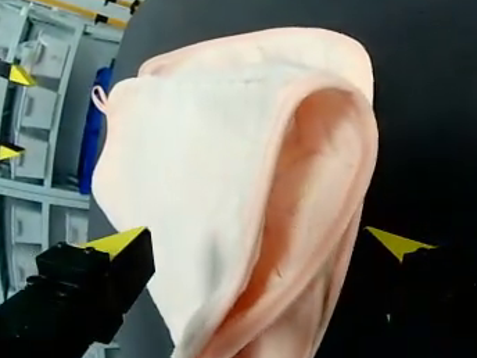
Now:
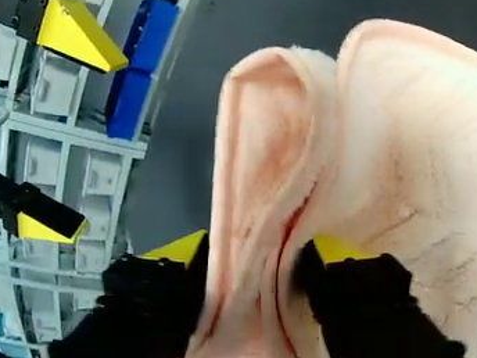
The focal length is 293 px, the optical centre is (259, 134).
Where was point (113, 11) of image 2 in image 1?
[71, 84]
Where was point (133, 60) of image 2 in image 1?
[91, 124]
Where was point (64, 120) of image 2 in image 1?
[41, 182]
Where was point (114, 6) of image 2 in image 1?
[71, 79]
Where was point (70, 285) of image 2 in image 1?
hidden
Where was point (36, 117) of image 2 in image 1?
[17, 181]
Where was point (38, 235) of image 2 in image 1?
[8, 156]
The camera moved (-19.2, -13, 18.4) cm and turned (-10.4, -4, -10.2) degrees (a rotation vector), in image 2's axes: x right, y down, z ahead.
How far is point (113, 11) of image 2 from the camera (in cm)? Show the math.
Match in image 1: (71, 84)
Lens distortion: too large to triangulate
Estimated depth ≈ 158.3 cm
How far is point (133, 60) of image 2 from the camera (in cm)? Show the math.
Match in image 1: (91, 124)
Lens distortion: too large to triangulate
Estimated depth ≈ 152.8 cm
